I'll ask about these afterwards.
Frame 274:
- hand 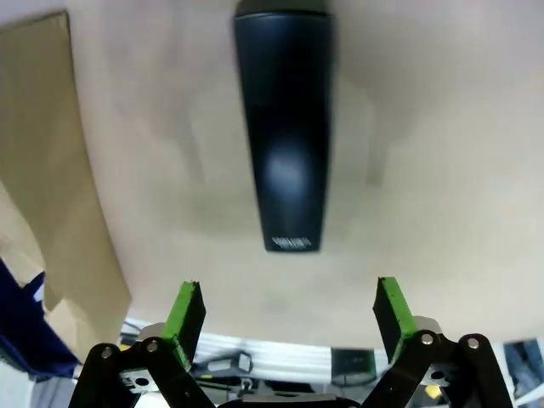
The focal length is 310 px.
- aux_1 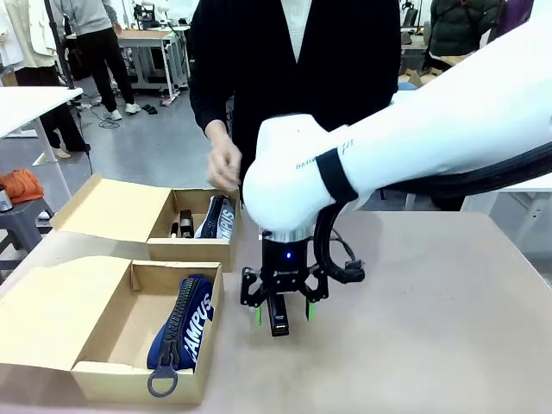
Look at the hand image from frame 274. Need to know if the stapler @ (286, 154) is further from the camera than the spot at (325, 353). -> No.
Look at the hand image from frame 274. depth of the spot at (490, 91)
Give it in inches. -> 4.6 inches.
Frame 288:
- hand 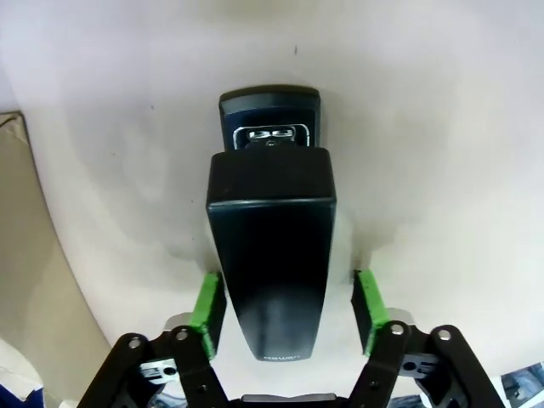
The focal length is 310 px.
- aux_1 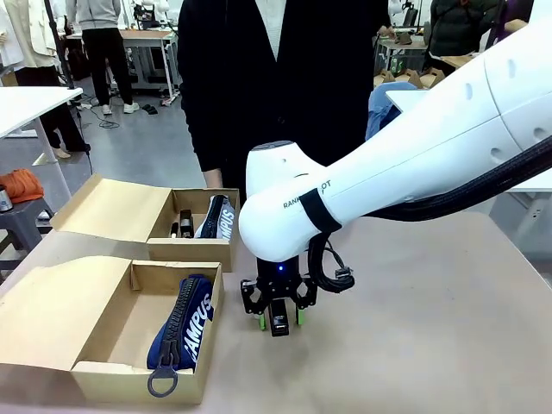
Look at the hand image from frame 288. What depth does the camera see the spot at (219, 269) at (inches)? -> 5.6 inches.
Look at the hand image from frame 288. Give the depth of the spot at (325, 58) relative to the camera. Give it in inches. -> 3.5 inches.
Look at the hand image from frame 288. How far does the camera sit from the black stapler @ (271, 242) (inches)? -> 3.2 inches.
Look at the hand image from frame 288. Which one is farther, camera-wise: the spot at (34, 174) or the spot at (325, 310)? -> The spot at (325, 310).
